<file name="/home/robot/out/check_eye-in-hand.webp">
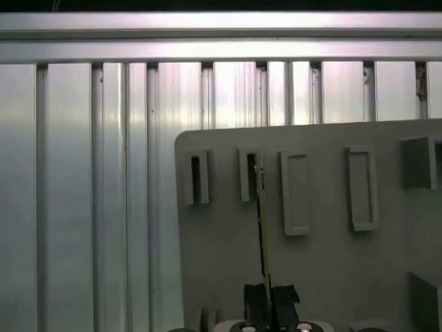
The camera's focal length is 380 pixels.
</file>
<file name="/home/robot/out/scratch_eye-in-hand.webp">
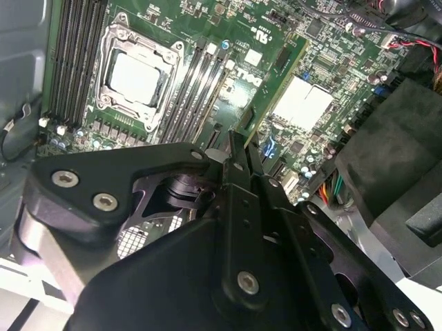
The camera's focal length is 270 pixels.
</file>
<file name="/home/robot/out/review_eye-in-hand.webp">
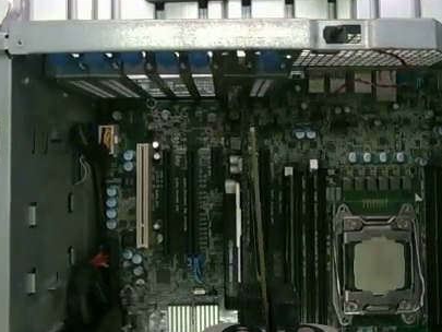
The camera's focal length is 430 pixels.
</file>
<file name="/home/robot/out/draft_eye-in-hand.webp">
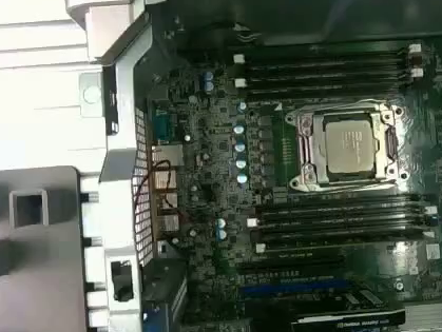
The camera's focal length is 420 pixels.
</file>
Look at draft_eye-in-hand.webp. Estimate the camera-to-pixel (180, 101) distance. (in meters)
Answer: 0.361 m
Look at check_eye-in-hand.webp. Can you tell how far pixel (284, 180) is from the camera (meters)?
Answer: 0.257 m
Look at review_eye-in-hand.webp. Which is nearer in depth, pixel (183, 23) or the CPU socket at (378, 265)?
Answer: Pixel (183, 23)
